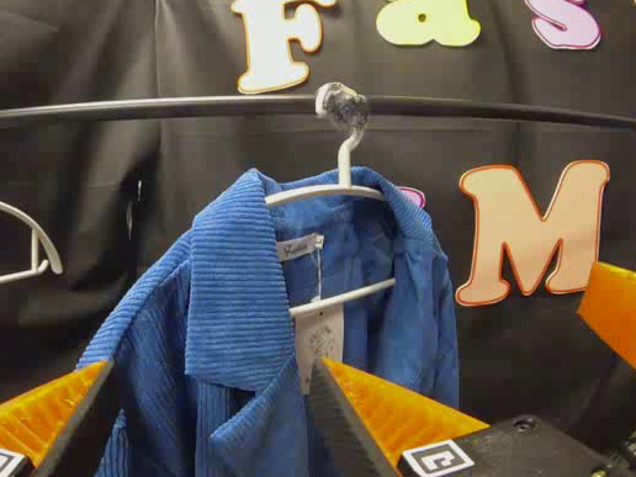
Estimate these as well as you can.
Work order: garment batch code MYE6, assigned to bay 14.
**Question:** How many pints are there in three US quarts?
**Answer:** Six pints

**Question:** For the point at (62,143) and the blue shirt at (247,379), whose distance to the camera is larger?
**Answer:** point at (62,143)

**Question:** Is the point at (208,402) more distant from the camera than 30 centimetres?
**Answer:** no

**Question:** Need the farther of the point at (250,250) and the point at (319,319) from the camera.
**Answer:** point at (319,319)

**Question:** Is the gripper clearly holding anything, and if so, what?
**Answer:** No, the gripper doesn't clearly appear to be holding anything.

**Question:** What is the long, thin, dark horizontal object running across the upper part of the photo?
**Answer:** A clothes rail

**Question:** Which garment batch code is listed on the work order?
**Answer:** The garment batch code listed is MYE6.

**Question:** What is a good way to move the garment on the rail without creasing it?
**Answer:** Lift it by its hanger

